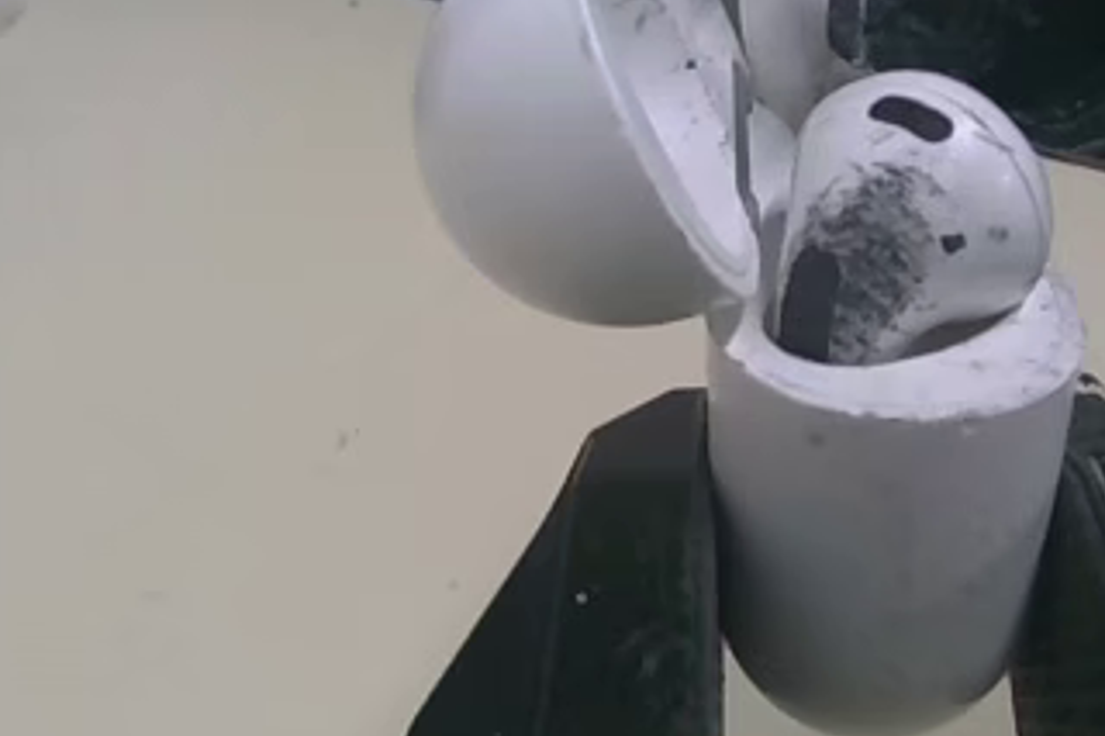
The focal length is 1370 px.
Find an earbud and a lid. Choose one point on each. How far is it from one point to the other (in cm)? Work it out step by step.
Earbud: at (920, 229), depth ≈ 6.8 cm
Lid: at (581, 84), depth ≈ 6.4 cm
Gap across the image ≈ 1.8 cm
Depth gap = 6.8 - 6.4 = 0.4 cm
Straight-line distance = √(gap across the image² + depth gap²) = √(1.8² + 0.4²) = 1.8 cm
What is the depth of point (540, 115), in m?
0.07
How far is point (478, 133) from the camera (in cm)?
6.7
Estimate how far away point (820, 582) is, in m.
0.07
